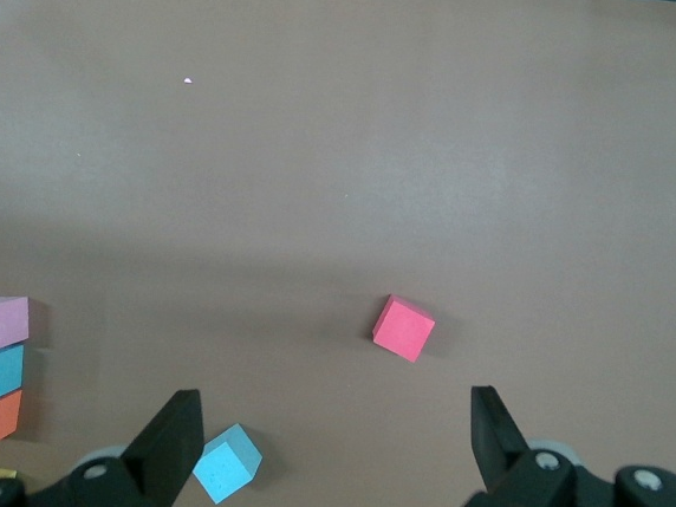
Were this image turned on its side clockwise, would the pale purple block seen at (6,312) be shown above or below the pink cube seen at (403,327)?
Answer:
above
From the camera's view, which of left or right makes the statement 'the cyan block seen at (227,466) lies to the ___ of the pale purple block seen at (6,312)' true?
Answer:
right
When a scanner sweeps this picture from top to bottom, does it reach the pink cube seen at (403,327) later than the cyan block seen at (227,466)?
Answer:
no
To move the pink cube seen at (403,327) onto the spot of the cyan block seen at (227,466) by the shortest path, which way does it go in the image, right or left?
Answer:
left
